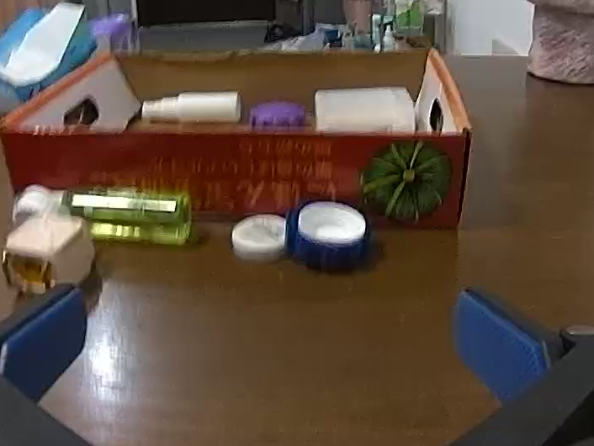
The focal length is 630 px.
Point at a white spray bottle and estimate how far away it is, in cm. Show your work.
Position in the image: (192, 108)
Endpoints: (141, 107), (241, 107)
Apparent size = 241 - 141 = 100 px
True size ~ 10.2 cm
Distance = focal length * true size / apparent size = 630 * 10.2 / 100 = 64.3 cm
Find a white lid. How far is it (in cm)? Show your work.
Position in the image: (259, 239)
Endpoints: (230, 238), (285, 238)
Apparent size = 285 - 230 = 55 px
True size ~ 3.5 cm
Distance = focal length * true size / apparent size = 630 * 3.5 / 55 = 40.1 cm
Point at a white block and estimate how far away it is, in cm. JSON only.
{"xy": [366, 108], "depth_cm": 53.4}
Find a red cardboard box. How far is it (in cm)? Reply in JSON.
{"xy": [238, 170], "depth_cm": 41.0}
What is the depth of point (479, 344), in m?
0.116
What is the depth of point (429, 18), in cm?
222.8
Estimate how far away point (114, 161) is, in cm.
42.0
